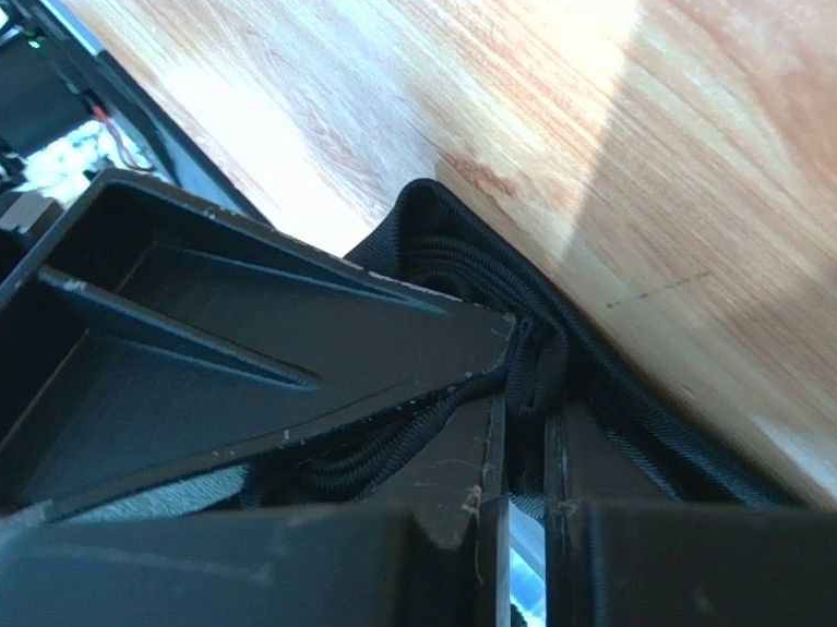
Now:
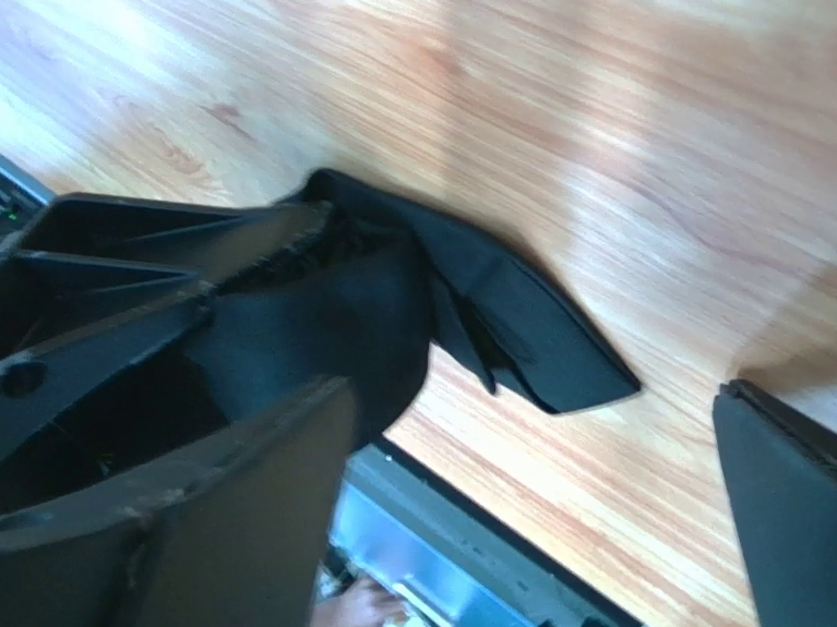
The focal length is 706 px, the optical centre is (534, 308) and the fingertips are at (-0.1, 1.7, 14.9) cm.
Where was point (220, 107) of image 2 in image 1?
[479, 169]
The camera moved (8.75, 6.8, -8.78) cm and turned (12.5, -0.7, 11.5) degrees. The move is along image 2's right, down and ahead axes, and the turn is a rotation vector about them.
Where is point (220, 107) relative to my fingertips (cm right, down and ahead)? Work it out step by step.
Match in image 1: (479, 169)
Lens distortion: small
Without the rotation = (479, 169) rotated by (-12.5, 0.7, -11.5) degrees = (478, 336)
Disparity in x = 478 - 220 = 258 px
Pixels from centre = 478 - 534 = -56 px
Depth = (focal length · move right - pixels from centre · move ahead) / disparity = (706 · 8.75 - (-56) · (-8.78)) / 258 = (6177.5 - 491.68) / 258 = 5685.82 / 258 = 22.0 cm
Right of the camera = (x - centre x) · depth / focal length = (220 - 534) · 22.0 / 706 = -9.8 cm
Down from the camera = (y - centre y) · depth / focal length = (107 - 308) · 22.0 / 706 = -6.3 cm
Offset = (right, down, depth) - fingertips = (-9.8, -6.3, 22.0) - (-0.1, 1.7, 14.9) = (-9.7, -8.0, 7.1) cm
If I closed now, would that point be between the fingertips? no
